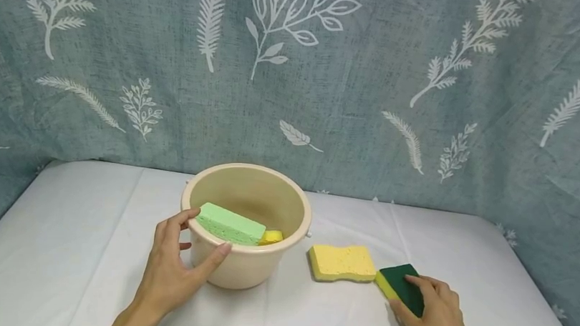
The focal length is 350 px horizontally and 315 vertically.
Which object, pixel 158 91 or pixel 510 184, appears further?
pixel 510 184

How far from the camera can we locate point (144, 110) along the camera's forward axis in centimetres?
65.3

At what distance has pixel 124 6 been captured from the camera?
0.51 meters

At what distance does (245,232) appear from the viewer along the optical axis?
519mm

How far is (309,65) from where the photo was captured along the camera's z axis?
567 millimetres

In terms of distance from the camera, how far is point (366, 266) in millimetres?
638

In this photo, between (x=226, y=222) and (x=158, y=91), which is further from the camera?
(x=158, y=91)

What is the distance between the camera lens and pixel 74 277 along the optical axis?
0.53 meters

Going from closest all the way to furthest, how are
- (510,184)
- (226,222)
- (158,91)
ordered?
1. (226,222)
2. (158,91)
3. (510,184)

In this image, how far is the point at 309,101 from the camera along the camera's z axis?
61.2 centimetres

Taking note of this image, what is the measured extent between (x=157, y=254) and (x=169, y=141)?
1.146 feet

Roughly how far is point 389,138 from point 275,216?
292 millimetres

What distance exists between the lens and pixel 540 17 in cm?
52.1

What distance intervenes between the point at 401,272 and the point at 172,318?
397 millimetres

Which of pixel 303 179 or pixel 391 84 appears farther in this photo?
pixel 303 179

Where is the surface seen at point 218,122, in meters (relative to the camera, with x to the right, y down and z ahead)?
(-0.139, -0.088, 0.674)

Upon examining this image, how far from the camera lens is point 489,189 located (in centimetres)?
81.7

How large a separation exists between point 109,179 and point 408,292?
25.07 inches

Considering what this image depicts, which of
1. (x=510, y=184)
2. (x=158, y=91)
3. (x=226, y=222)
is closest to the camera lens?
(x=226, y=222)

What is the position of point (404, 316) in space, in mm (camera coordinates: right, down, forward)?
(177, 267, 571)

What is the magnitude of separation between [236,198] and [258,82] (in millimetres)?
226

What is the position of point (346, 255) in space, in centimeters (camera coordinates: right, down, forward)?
(10.0, 18.5, 65.1)

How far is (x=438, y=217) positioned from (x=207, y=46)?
2.172 feet
